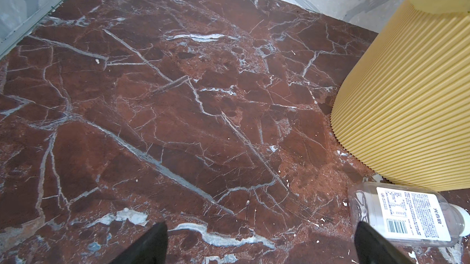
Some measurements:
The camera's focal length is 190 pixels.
The along-axis distance from the fingertips to the white-labelled bottle seen at (410, 214) works out to 10cm.
Aiming the end effector at the yellow bin seen at (431, 114) requires, in the camera image, a move up.
The z-distance from the camera to the yellow bin seen at (431, 114) is 19cm.
Measured against the claw, the white-labelled bottle seen at (410, 214) lies right.
